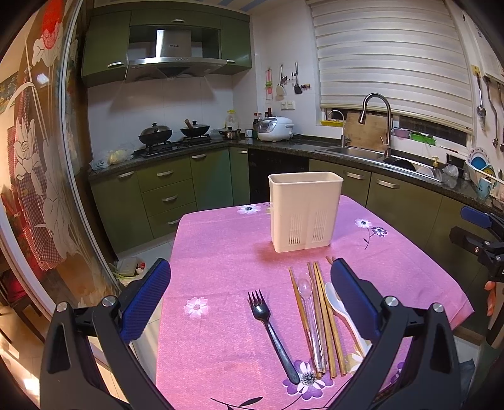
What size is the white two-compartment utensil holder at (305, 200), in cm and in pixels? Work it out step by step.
Actual size ≈ 16.3 cm
Edges: (305, 172), (308, 248)
Size in the image = √((308 − 305)² + (248 − 172)²) = 76 px
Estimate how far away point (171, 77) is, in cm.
157.2
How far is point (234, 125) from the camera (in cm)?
221.1
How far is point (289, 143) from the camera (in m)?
1.443
